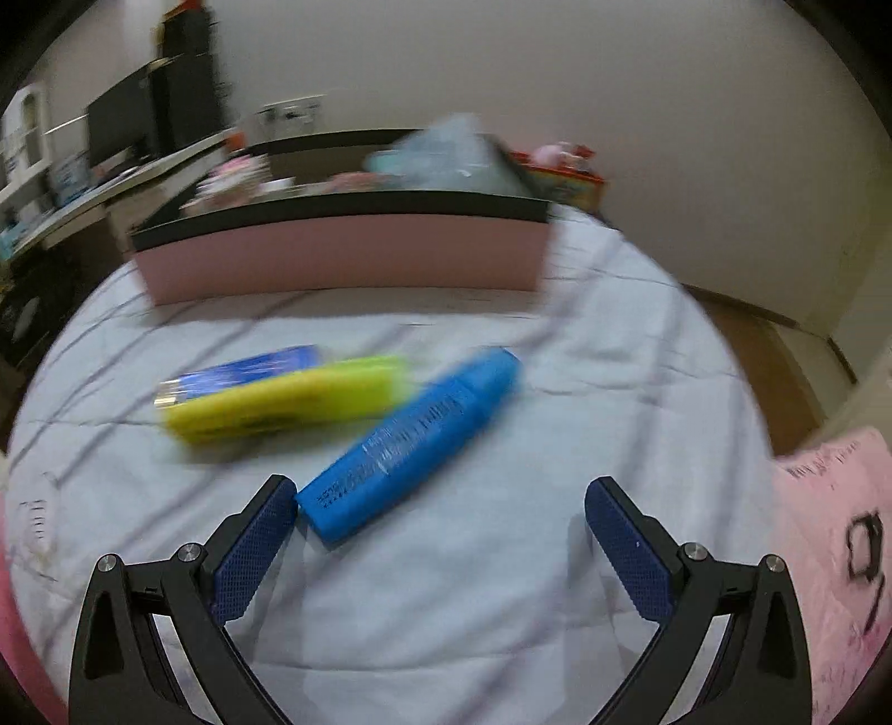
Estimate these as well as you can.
How much jaw opening does the blue marker at x=412, y=440 require, in inches?
1.0 inches.
Distance of the yellow marker from the lens, in inches?
4.7 inches.
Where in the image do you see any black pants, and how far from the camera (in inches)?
No black pants in this image.
